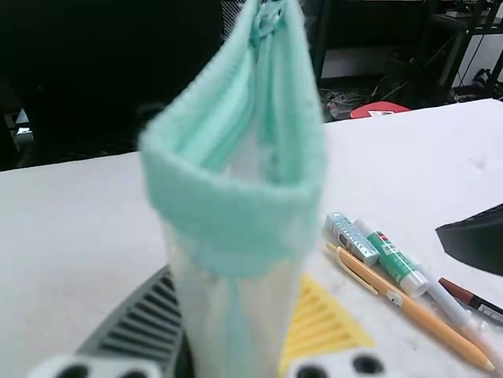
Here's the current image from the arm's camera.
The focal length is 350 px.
object width the eraser: 0.8 in
the eraser maximum length: 2.5 in
measured distance the eraser at (x=351, y=239) to the bench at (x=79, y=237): 9.7 in
